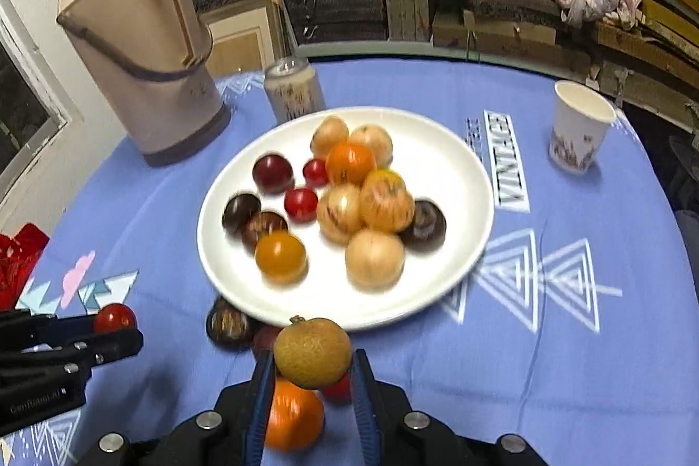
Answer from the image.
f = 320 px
What's the as-the-crow-flies distance from the small yellow-brown fruit located at (312, 351) to the tan thermos jug located at (141, 55)? Use centimeters. A rough figure will do. Return JSON.

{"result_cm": 40}

Tell me the width of the small yellow-brown fruit located at (312, 351) in the real world. Use centimeters. A rough figure will do. Return JSON.

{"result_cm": 3}

Which one's nearer, the white plate located at (468, 196) or the small yellow-brown fruit located at (312, 351)? Return JSON.

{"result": "small yellow-brown fruit"}

distance from camera to the tan thermos jug located at (141, 55)? Use centimeters. A rough figure will do. Return JSON.

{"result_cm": 28}

